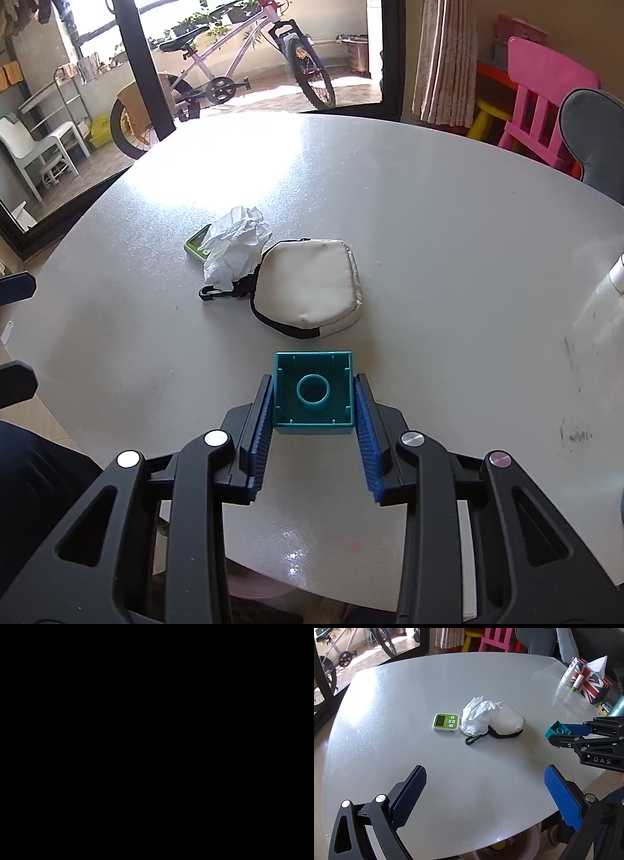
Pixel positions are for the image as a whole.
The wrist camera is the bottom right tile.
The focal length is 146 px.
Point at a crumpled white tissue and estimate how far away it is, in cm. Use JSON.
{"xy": [475, 717], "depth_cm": 22.4}
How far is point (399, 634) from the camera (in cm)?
172.3
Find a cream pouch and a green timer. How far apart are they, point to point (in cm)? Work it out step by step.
Cream pouch: pixel (507, 722), depth ≈ 27.1 cm
Green timer: pixel (445, 723), depth ≈ 25.8 cm
Difference in the image plane ≈ 11.3 cm
Depth difference = 27.1 - 25.8 = 1.3 cm
Straight-line distance = √(difference in the image plane² + depth difference²) = √(11.3² + 1.3²) = 11.4 cm
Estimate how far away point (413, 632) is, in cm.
156.6
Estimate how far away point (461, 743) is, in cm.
24.5
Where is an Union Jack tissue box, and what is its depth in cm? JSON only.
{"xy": [591, 683], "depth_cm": 39.3}
